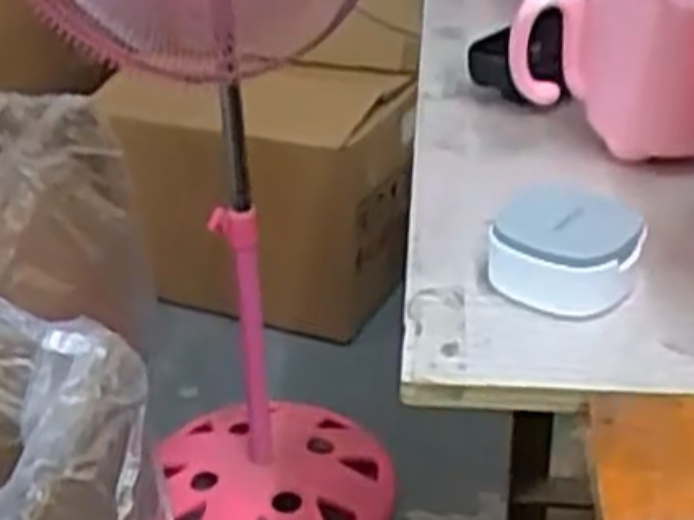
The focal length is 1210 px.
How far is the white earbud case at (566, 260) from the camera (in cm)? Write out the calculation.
Opposite edges: (486, 247), (643, 247)
True span ≈ 6.2 cm
Span in pixels = 643 - 486 = 157 px
Depth = focal length * true span / span in pixels = 1210 * 6.2 / 157 = 47.8 cm
